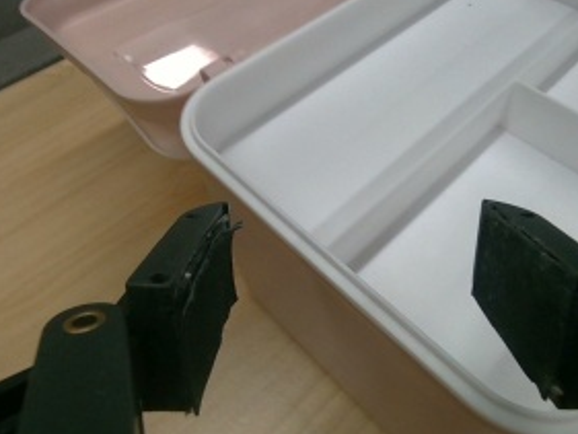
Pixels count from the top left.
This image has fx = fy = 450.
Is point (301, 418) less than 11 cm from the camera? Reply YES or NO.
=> NO
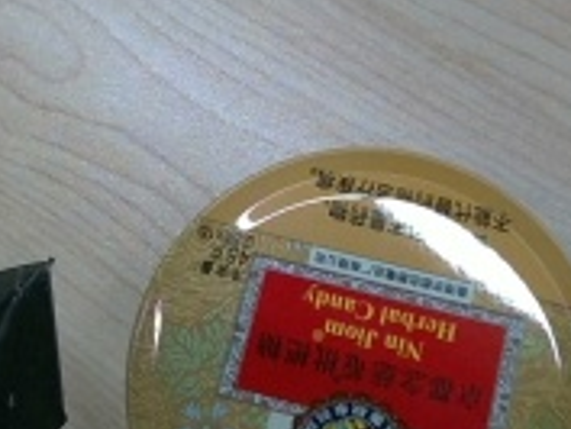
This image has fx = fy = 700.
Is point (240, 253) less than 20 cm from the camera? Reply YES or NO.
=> YES
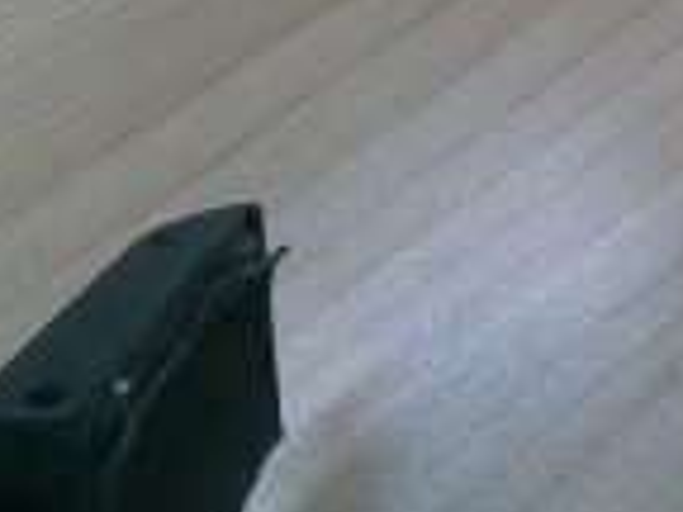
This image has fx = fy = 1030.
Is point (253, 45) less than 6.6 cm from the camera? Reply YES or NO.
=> NO
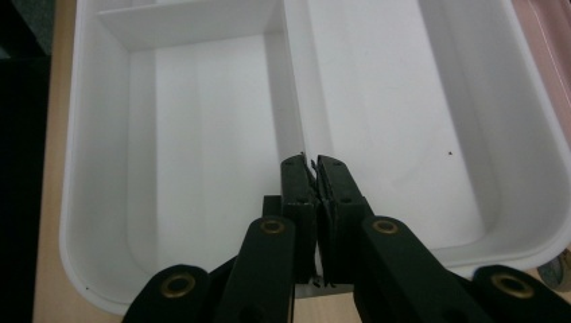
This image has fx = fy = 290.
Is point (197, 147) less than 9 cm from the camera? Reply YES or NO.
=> NO
